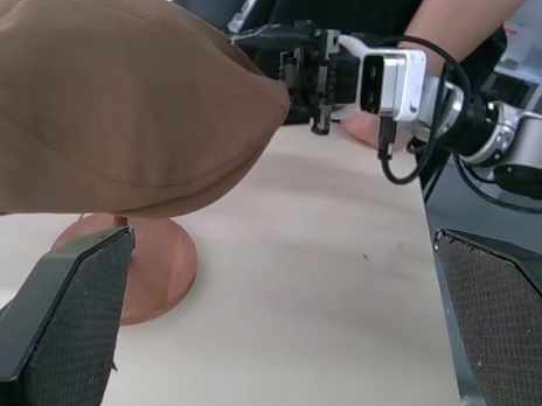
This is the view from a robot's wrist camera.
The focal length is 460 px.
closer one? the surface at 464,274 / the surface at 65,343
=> The surface at 65,343
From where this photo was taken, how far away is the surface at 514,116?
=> 44.6 cm
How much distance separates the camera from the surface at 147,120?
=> 24.9 cm
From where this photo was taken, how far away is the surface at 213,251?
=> 46.4 cm
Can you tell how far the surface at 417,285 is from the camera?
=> 47.9 cm
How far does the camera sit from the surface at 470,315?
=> 9.2 cm
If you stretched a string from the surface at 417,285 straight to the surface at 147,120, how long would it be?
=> 34.1 cm
